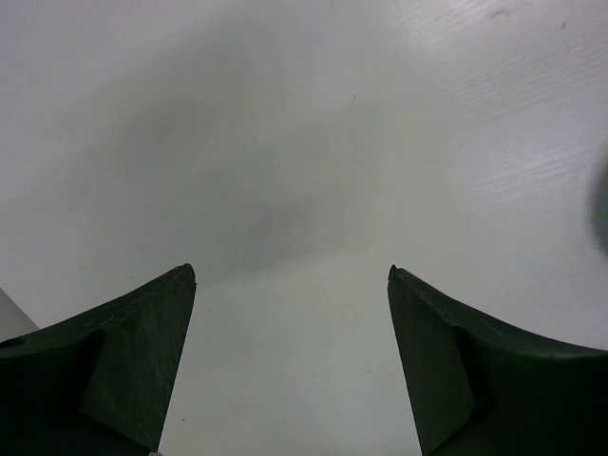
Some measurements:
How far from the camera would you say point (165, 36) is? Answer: 0.218 m.
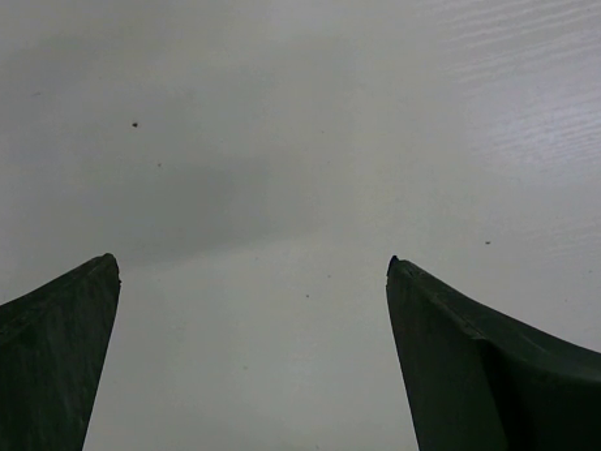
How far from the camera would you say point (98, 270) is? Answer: 0.130 m.
